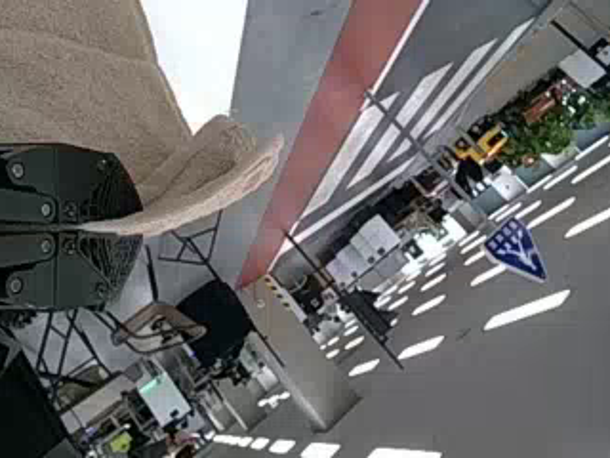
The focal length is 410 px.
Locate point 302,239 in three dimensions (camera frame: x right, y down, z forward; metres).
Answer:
(-0.066, 0.186, 7.390)

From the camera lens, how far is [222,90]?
68.3cm

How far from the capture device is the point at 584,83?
35.228 feet

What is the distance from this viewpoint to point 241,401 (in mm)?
7898

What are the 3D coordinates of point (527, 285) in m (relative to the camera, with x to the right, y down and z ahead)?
(3.123, 0.794, 5.997)

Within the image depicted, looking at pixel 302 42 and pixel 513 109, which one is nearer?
pixel 302 42

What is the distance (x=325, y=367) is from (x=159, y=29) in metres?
6.559

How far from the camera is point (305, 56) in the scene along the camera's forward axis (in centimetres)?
244.5

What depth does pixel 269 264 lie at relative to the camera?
7.166 metres

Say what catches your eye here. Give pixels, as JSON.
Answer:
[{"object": "towel", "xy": [56, 77]}]

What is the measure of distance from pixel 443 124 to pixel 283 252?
3.582 meters

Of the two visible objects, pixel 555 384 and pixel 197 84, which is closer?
pixel 197 84

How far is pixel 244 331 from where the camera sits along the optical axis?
4.894 metres

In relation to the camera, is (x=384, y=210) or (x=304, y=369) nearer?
(x=304, y=369)

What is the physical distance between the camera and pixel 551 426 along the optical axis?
9.330 feet

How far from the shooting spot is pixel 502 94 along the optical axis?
8894mm

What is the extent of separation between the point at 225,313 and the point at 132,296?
1427 mm

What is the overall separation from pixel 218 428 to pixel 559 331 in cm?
625.9
